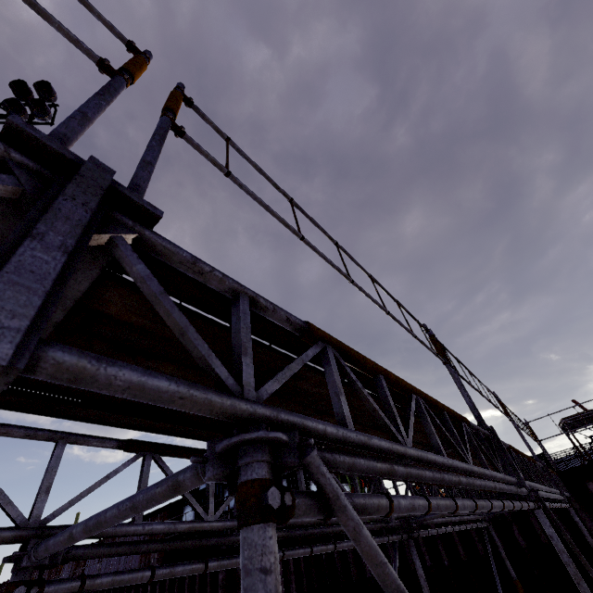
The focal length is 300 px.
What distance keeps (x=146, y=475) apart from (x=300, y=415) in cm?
151

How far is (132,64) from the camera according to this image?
1.35 meters

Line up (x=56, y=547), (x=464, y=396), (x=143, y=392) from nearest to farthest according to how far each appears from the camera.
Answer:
(x=143, y=392) → (x=56, y=547) → (x=464, y=396)

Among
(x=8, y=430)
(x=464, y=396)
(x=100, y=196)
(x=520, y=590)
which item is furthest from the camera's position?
(x=520, y=590)

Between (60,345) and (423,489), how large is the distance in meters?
5.59

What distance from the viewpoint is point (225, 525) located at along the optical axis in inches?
78.9

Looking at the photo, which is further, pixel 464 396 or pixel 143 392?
pixel 464 396

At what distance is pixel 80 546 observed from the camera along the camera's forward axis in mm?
1479

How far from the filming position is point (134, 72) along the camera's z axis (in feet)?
4.35

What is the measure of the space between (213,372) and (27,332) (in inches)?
14.8

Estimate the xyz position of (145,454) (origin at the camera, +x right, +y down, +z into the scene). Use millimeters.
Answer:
(-956, 1003, 1882)

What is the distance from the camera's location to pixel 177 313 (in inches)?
29.4

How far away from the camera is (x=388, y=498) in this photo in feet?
3.36

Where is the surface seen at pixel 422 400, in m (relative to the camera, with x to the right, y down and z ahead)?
(0.84, 0.69, 1.98)

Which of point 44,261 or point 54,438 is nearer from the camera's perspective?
point 44,261

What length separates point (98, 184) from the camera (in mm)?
693

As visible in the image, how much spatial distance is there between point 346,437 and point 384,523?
133 inches

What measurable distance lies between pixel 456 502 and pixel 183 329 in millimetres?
1578

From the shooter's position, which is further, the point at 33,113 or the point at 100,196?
the point at 33,113

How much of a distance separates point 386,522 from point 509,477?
155cm

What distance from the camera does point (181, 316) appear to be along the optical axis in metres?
0.75

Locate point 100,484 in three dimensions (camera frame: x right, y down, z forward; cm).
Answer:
(-108, 103, 163)

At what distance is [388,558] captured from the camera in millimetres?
9016
